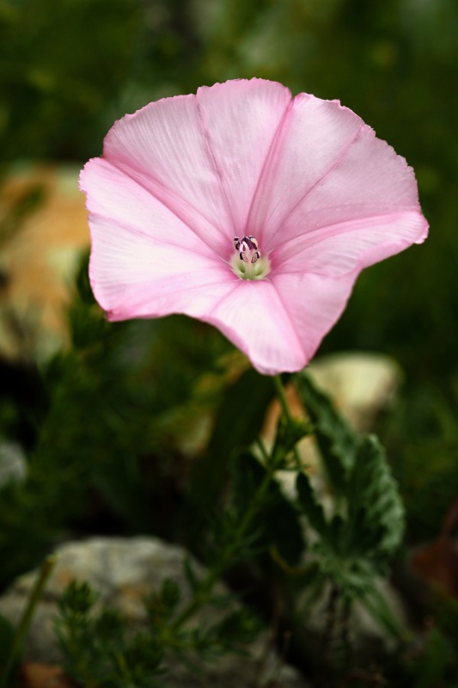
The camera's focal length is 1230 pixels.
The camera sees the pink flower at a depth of 152 mm.
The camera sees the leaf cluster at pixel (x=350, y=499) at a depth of 161 mm.
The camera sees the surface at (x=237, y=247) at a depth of 150 mm.
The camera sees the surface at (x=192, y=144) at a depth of 147 mm.
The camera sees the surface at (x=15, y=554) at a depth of 193 mm.
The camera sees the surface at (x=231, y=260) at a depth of 151 mm.
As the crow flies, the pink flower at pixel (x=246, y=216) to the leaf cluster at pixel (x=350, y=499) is 39 mm.
